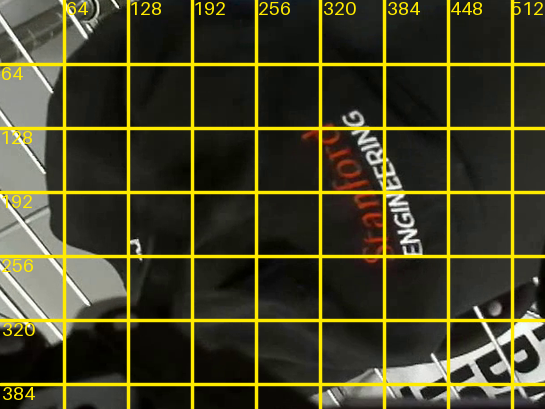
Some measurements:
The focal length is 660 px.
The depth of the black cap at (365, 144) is 0.229 m.
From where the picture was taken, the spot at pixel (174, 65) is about 0.232 m away.
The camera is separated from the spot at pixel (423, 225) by 0.238 m.
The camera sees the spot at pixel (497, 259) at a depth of 0.255 m.
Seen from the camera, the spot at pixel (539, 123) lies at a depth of 0.227 m.
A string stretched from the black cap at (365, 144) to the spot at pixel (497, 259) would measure 0.072 m.
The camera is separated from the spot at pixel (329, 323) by 0.259 m.
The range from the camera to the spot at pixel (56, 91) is 0.273 m.
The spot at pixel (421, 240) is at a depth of 0.241 m.
